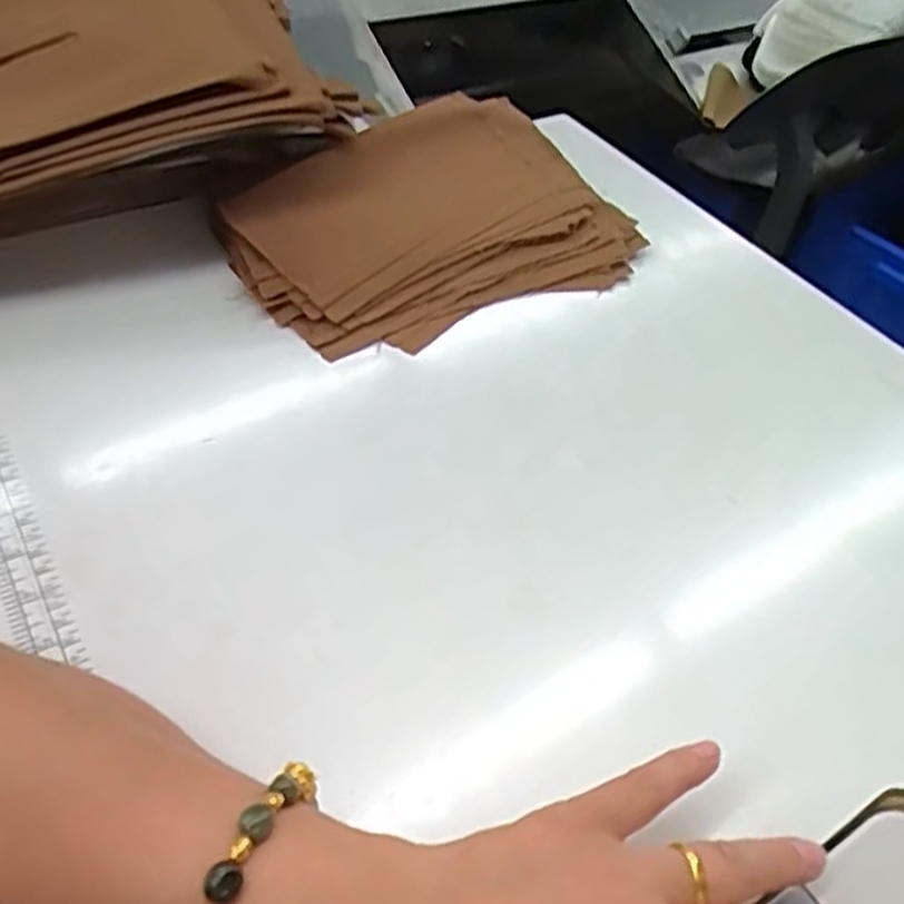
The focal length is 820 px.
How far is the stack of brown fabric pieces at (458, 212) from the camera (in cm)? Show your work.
Opposite edges: (245, 288), (579, 173)
Actual size ≈ 23.0 cm
Size in the image = sqrt((579 - 245)^2 + (288 - 173)^2) = 353 px
Distance = focal length * actual size / size in the image = 820 * 23.0 / 353 = 53.4 cm
